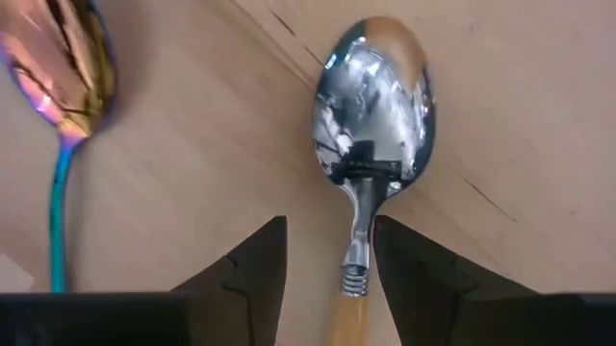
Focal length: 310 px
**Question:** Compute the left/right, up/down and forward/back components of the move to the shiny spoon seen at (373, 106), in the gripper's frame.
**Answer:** right 0.012 m, up 0.041 m and forward 0.007 m

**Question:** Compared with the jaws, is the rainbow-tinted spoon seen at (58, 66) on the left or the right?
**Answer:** left

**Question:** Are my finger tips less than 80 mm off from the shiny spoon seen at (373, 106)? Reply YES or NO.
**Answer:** YES

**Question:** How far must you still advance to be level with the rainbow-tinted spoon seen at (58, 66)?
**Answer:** 0.008 m

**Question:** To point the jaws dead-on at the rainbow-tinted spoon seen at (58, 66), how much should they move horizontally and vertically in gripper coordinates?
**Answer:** left 0.089 m and up 0.053 m

